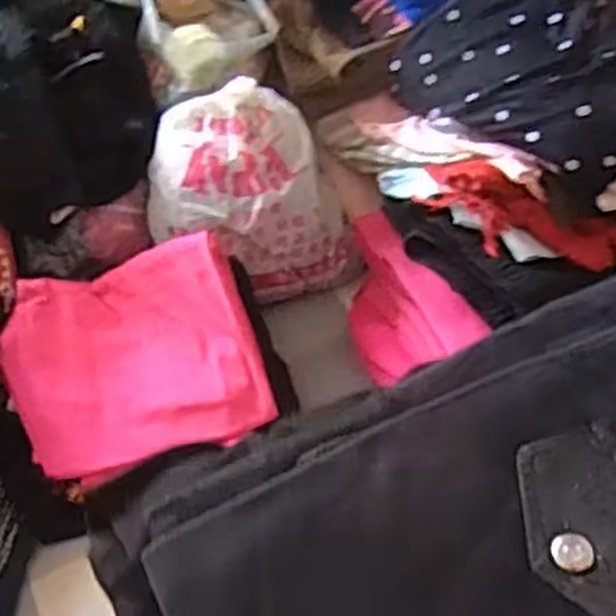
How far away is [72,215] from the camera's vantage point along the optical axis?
88.4 cm

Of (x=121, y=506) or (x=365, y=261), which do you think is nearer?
(x=121, y=506)

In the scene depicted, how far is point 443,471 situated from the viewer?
32.8cm

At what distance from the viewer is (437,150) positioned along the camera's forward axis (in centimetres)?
79.7

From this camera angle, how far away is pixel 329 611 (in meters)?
0.307

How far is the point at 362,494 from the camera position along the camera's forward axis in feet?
1.076

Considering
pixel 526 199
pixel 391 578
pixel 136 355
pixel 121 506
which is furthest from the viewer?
pixel 136 355

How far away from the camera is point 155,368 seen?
825mm

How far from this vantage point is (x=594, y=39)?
726 millimetres

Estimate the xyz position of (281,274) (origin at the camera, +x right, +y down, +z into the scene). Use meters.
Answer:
(-0.029, -0.035, 0.885)

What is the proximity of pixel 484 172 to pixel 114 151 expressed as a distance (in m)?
0.394

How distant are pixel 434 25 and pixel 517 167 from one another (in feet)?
0.583

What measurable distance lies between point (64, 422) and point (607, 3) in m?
0.624

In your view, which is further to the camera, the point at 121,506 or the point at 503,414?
the point at 121,506

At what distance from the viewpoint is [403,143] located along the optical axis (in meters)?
0.840

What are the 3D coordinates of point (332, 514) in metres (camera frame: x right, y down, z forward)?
(0.010, 0.082, 0.325)

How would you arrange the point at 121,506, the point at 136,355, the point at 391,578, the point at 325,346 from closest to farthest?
the point at 391,578, the point at 121,506, the point at 136,355, the point at 325,346

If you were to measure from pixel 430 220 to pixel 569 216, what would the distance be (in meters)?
0.121

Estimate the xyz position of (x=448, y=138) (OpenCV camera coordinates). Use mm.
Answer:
(132, -159, 792)

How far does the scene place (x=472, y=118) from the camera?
0.771m

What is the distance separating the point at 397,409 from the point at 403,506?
4.4 centimetres

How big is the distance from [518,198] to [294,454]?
0.471 meters

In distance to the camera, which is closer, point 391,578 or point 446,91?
point 391,578
